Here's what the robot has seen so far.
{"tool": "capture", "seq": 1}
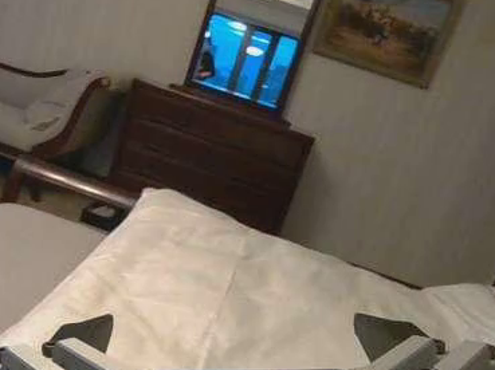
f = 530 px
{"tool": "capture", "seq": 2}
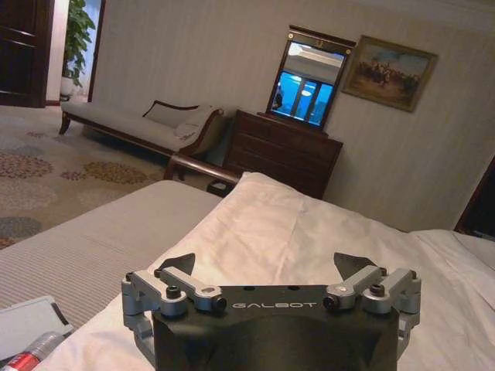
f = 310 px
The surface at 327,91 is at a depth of 3.42 m.
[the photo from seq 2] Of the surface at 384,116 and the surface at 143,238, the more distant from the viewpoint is the surface at 384,116.
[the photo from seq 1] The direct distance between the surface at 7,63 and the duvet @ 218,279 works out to 3.16 m.
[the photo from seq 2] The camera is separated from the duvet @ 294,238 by 1.10 m.
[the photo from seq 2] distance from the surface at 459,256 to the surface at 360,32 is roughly 2.74 m
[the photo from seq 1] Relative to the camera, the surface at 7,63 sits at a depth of 3.69 m.
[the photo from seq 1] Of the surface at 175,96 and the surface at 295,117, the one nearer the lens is the surface at 175,96.
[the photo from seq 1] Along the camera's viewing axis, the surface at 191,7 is 3.57 m out.
